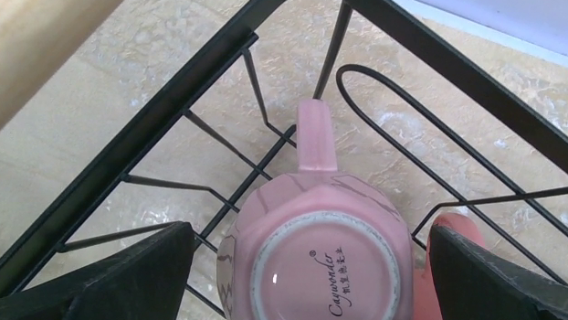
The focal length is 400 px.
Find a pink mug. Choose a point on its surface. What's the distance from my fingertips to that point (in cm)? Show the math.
Where the fingertips would meet: at (309, 232), depth ≈ 14.8 cm
Pink mug: at (314, 256), depth ≈ 12.1 cm
Forward = object depth - fingertip depth = 12.1 - 14.8 = -2.7 cm
Right of the fingertips ≈ 0.3 cm
Down from the fingertips ≈ 0.3 cm
Distance = √(forward² + right² + down²) = √((-2.7)² + 0.3² + 0.3²) = 2.7 cm
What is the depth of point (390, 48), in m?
0.28
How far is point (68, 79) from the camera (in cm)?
25.5
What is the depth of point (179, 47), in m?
0.26
